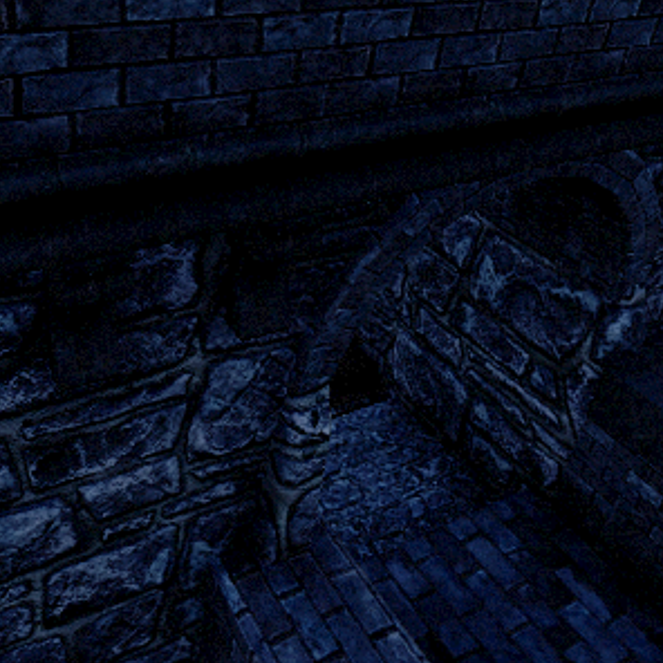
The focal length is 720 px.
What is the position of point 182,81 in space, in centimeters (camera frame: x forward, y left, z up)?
(249, 55, 93)

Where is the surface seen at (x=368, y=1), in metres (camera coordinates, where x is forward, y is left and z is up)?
(2.76, -0.15, 1.33)

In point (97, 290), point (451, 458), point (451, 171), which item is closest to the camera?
point (97, 290)

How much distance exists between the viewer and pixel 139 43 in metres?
2.31

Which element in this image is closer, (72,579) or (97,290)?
(97,290)

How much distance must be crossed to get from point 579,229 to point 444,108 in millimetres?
3360

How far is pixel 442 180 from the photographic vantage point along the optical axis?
12.3ft

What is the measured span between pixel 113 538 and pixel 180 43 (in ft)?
10.7

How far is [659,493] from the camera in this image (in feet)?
22.0

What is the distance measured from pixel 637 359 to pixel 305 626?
12.0ft

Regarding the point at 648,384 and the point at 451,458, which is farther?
the point at 451,458

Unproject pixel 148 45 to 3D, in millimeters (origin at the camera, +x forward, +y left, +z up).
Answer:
(2331, 638, 1006)

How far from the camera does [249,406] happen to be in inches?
181

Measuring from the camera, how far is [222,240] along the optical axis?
369cm

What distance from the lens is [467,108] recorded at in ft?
11.1

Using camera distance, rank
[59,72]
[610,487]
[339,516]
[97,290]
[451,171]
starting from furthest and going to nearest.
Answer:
[339,516]
[610,487]
[451,171]
[97,290]
[59,72]

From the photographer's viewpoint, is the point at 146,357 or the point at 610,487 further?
the point at 610,487

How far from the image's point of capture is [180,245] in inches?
140

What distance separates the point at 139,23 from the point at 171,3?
0.44ft

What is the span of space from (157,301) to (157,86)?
4.79 ft

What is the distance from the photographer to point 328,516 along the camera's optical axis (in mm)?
7728

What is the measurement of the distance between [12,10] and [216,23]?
0.74 m

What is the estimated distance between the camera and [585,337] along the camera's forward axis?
6.74 m
